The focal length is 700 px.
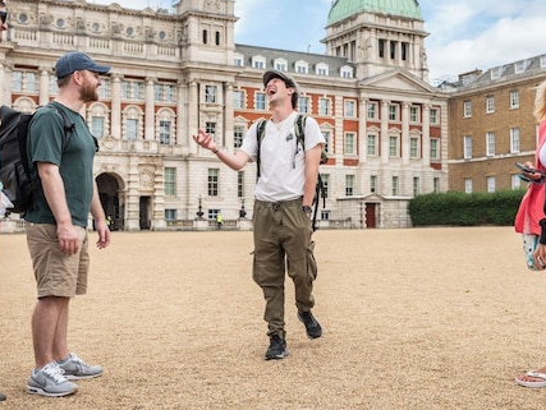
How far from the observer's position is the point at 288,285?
1033 cm

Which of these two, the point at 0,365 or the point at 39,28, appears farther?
the point at 39,28

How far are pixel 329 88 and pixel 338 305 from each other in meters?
46.3

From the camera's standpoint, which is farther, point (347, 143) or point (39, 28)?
point (347, 143)

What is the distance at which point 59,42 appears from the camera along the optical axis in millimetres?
45594

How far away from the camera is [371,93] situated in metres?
55.0

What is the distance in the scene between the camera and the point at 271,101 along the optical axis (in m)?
5.95

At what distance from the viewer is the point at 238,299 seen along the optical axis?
9.43m

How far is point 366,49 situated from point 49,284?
178ft

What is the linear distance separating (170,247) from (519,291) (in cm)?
1573

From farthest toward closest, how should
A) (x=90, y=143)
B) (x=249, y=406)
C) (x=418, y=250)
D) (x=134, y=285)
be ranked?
(x=418, y=250), (x=134, y=285), (x=90, y=143), (x=249, y=406)

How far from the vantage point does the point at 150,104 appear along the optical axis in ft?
157

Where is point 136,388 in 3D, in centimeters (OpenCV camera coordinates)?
(-92, 124, 476)

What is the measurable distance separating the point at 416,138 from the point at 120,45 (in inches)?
975

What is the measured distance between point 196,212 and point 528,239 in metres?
44.1

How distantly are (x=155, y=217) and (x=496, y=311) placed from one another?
40.3 metres

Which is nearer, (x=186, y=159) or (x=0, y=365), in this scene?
(x=0, y=365)

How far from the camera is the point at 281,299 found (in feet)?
18.7

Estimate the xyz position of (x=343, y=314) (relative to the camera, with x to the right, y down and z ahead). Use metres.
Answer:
(0.80, 1.25, 7.88)

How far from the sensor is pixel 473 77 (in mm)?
59485

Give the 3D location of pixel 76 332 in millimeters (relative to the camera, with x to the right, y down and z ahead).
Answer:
(-1963, 1277, 7088)

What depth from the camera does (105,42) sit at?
46671 millimetres

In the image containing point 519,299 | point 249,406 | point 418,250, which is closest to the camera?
point 249,406
